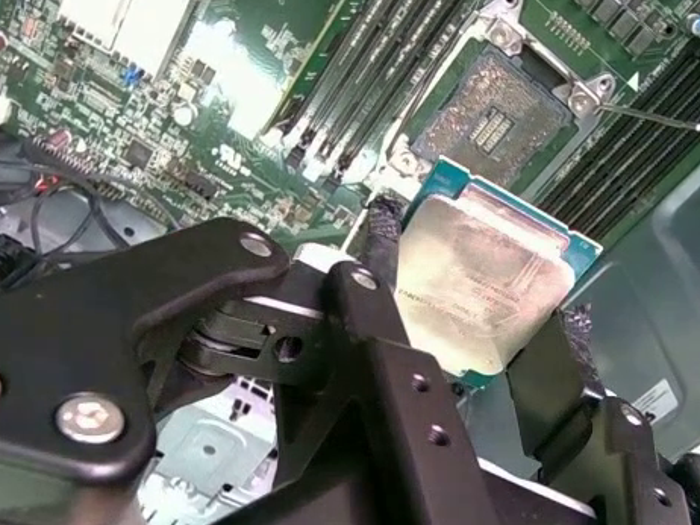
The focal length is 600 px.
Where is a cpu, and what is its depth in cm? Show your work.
Pixel: (485, 284)
Edges: (402, 232), (543, 321)
Size in the image = sqrt((543 - 402)^2 + (321 - 232)^2) = 167 px
Real size ≈ 4.2 cm
Depth = focal length * real size / size in the image = 600 * 4.2 / 167 = 15.1 cm
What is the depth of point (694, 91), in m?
0.27
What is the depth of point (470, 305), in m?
0.15
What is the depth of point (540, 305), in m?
0.15
